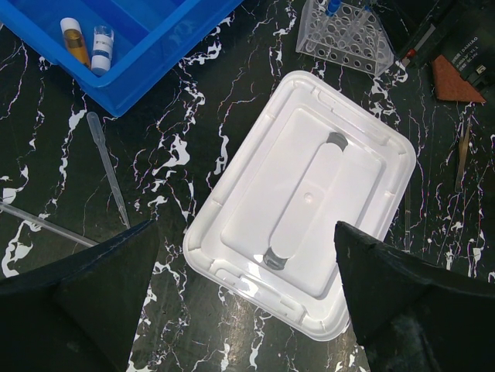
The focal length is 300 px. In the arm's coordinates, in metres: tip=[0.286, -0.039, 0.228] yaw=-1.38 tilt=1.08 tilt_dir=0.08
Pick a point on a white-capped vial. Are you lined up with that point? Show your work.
White-capped vial: pixel (104, 34)
Where the gripper would land if it went straight down: (209, 241)
Gap right in the image: about -0.134 m
Gap up in the image: about 0.236 m
Image right, in the arm's axes = (cos(yaw), sin(yaw)) = (cos(-1.38), sin(-1.38)) = (0.190, -0.982)
Image up, in the arm's axes = (-sin(yaw), cos(yaw)) = (0.982, 0.190)
Move = gap right * image right + gap up * image up = -0.134 * (0.190, -0.982) + 0.236 * (0.982, 0.190) = (0.206, 0.176) m
Target = tip + move = (0.286, -0.039) + (0.206, 0.176) = (0.492, 0.137) m
Length of the move = sqrt(0.206^2 + 0.176^2) = 0.271 m
Lined up (within 0.02 m)? 0.271 >= 0.02, so no
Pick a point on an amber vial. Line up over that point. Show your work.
Amber vial: pixel (71, 29)
Where the gripper would land if it went straight down: (209, 241)
Gap right in the image: about -0.170 m
Gap up in the image: about 0.240 m
Image right, in the arm's axes = (cos(yaw), sin(yaw)) = (cos(-1.38), sin(-1.38)) = (0.190, -0.982)
Image up, in the arm's axes = (-sin(yaw), cos(yaw)) = (0.982, 0.190)
Move = gap right * image right + gap up * image up = -0.170 * (0.190, -0.982) + 0.240 * (0.982, 0.190) = (0.203, 0.213) m
Target = tip + move = (0.286, -0.039) + (0.203, 0.213) = (0.489, 0.174) m
Length of the move = sqrt(0.203^2 + 0.213^2) = 0.294 m
Lined up to begin with (within 0.02 m)? 0.294 >= 0.02, so no
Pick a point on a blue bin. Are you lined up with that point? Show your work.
Blue bin: pixel (157, 31)
Where the gripper would land if it went straight down: (209, 241)
Gap right in the image: about -0.066 m
Gap up in the image: about 0.203 m
Image right, in the arm's axes = (cos(yaw), sin(yaw)) = (cos(-1.38), sin(-1.38)) = (0.190, -0.982)
Image up, in the arm's axes = (-sin(yaw), cos(yaw)) = (0.982, 0.190)
Move = gap right * image right + gap up * image up = -0.066 * (0.190, -0.982) + 0.203 * (0.982, 0.190) = (0.187, 0.103) m
Target = tip + move = (0.286, -0.039) + (0.187, 0.103) = (0.473, 0.064) m
Length of the move = sqrt(0.187^2 + 0.103^2) = 0.213 m
Lined up (within 0.02 m)? 0.213 >= 0.02, so no
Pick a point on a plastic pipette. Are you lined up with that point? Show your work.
Plastic pipette: pixel (93, 120)
Where the gripper would land if it went straight down: (209, 241)
Gap right in the image: about -0.140 m
Gap up in the image: about 0.136 m
Image right, in the arm's axes = (cos(yaw), sin(yaw)) = (cos(-1.38), sin(-1.38)) = (0.190, -0.982)
Image up, in the arm's axes = (-sin(yaw), cos(yaw)) = (0.982, 0.190)
Move = gap right * image right + gap up * image up = -0.140 * (0.190, -0.982) + 0.136 * (0.982, 0.190) = (0.107, 0.163) m
Target = tip + move = (0.286, -0.039) + (0.107, 0.163) = (0.393, 0.124) m
Length of the move = sqrt(0.107^2 + 0.163^2) = 0.195 m
Lined up (within 0.02 m)? 0.195 >= 0.02, so no
